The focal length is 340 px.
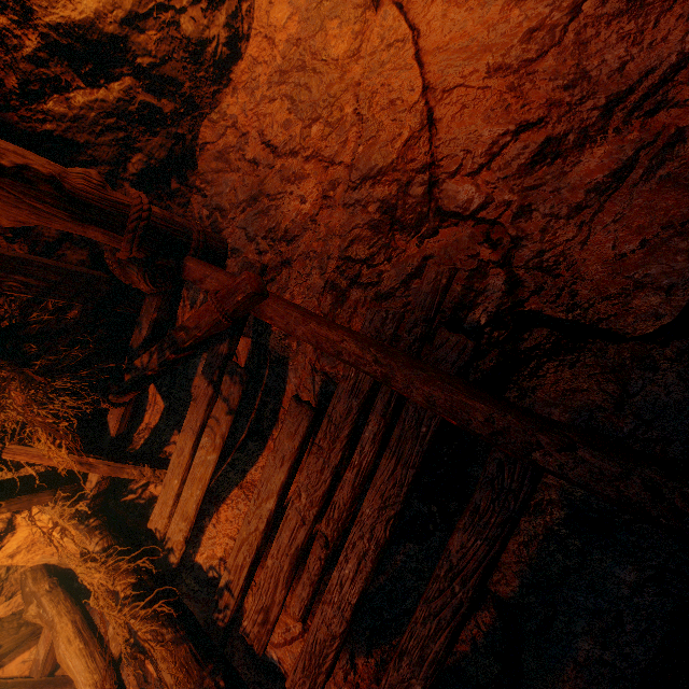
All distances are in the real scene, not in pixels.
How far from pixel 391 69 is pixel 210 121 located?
185 centimetres

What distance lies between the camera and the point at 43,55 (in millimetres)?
2291

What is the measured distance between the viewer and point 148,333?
304 centimetres

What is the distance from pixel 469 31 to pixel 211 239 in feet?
8.13

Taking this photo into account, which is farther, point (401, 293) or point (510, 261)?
point (401, 293)

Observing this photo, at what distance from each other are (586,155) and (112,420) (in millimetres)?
4191

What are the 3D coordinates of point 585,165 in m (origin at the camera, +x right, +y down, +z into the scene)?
(1.46, -1.08, 2.08)

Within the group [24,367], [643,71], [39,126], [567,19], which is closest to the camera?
[643,71]

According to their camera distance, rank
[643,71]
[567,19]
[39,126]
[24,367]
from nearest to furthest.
[643,71] < [567,19] < [39,126] < [24,367]

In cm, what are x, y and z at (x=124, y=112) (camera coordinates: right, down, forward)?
(-182, -192, 285)

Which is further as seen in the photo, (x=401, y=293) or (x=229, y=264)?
(x=229, y=264)

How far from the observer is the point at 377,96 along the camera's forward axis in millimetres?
2676

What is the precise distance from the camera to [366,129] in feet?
8.87

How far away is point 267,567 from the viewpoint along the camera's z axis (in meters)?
2.53

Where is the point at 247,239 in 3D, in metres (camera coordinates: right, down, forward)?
(-0.94, -1.01, 3.32)

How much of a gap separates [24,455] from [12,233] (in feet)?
5.90

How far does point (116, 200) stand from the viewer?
92.7 inches

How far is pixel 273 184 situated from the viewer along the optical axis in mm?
3229

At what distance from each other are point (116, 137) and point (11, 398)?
2221 mm

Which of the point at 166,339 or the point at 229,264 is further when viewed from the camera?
the point at 229,264

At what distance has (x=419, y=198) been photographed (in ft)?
8.07

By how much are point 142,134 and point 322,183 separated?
5.43 feet

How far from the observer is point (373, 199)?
2666 millimetres
